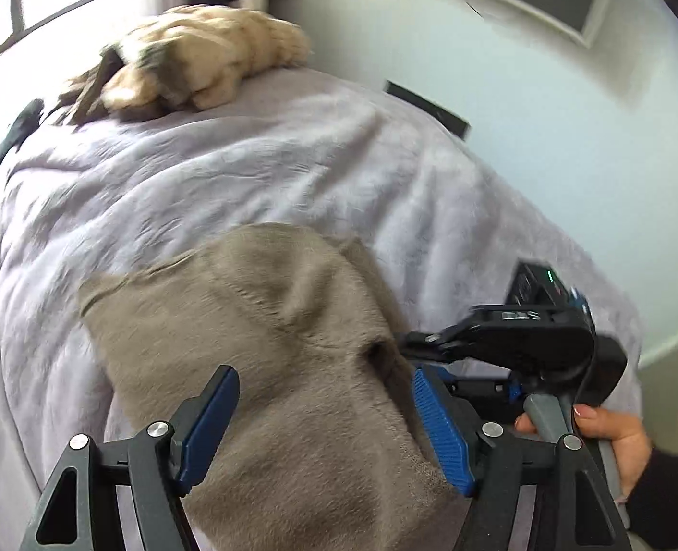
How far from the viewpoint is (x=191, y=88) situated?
0.358m

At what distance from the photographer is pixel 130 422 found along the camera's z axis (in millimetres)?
159

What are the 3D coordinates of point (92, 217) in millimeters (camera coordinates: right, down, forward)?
(-295, -74, 261)

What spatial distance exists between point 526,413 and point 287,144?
1.187 ft

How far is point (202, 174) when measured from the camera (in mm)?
290

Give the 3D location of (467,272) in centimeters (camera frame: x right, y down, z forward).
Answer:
(14.1, -0.4, 30.5)

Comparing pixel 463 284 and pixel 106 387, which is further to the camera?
pixel 463 284

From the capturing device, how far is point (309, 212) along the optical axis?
0.300m

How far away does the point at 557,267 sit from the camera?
0.328 m

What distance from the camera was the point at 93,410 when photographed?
0.535ft

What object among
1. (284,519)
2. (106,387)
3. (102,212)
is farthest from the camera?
(102,212)

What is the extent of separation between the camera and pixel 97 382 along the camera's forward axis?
176 millimetres

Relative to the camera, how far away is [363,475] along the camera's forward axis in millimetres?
162

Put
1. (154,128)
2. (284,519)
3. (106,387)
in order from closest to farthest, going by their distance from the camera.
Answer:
(284,519)
(106,387)
(154,128)

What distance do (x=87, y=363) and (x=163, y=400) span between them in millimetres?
96

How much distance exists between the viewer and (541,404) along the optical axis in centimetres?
15.2

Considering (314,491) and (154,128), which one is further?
(154,128)

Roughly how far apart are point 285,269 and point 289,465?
0.508 feet

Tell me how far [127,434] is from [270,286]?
17.3 cm

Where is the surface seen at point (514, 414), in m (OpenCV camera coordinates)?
(0.140, 0.106, 0.184)

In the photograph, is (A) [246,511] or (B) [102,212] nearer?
(A) [246,511]

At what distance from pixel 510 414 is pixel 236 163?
1.196 feet
